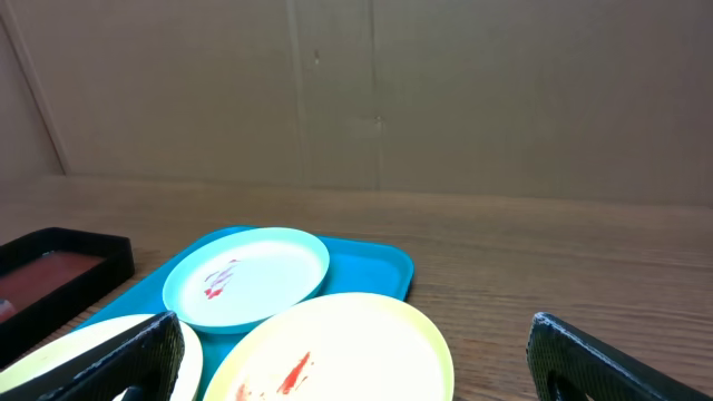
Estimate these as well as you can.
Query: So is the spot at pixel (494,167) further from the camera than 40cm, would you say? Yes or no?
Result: Yes
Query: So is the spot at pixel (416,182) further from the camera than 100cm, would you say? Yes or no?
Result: No
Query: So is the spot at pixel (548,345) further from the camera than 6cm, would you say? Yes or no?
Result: Yes
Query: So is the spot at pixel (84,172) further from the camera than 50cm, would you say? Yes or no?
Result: Yes
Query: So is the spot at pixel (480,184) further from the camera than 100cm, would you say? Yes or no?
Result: No
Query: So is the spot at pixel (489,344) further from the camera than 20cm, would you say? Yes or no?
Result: Yes
